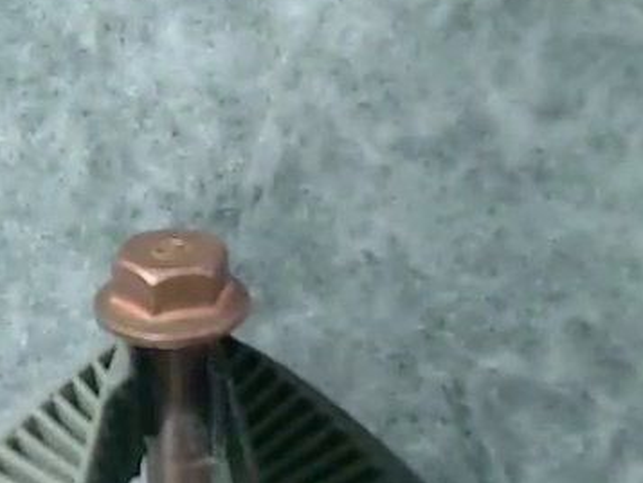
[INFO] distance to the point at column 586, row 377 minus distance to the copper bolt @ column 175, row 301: 4.7 centimetres
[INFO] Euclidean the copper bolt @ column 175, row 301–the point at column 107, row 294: 1.1 centimetres
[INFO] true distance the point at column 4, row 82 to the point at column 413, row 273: 8.5 centimetres
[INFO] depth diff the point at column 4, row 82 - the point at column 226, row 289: 3.7 centimetres
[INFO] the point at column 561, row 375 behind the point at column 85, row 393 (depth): 5.0 centimetres
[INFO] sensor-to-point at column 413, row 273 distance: 15.3 centimetres
